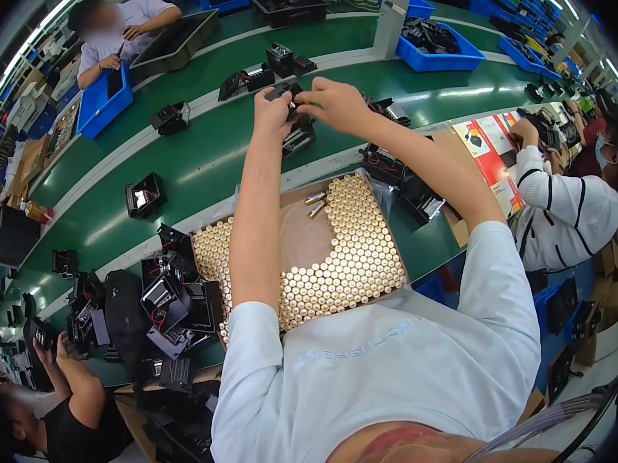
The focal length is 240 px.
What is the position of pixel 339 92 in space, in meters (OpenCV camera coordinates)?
(0.050, -0.229, 0.338)

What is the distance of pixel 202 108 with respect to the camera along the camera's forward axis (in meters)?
0.60

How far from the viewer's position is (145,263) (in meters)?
0.41

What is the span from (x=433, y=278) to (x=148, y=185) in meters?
1.16

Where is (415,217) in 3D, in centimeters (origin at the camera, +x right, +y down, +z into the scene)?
(24.2, -3.2, 49.9)

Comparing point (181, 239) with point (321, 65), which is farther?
point (321, 65)

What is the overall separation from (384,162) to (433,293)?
2.648 feet

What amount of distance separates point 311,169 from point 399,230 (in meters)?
0.24

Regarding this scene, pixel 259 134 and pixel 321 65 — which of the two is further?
pixel 321 65

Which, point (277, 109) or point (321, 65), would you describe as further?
point (321, 65)

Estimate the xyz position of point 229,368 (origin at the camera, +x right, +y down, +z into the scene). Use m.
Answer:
(-0.098, 0.169, 0.246)

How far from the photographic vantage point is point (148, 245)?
50.2 cm

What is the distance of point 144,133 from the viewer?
54.2 centimetres

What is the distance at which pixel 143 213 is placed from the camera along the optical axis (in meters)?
0.50

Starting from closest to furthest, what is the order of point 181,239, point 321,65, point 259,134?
point 259,134
point 181,239
point 321,65

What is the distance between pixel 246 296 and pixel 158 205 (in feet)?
1.24

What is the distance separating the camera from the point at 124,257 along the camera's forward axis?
0.49 meters

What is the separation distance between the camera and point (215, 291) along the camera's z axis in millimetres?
418

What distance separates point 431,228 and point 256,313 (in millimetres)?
422

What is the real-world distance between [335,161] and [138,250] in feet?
1.79

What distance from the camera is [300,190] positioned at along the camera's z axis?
502mm

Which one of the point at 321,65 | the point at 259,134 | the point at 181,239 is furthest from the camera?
the point at 321,65

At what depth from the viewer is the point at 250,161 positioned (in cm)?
37.2
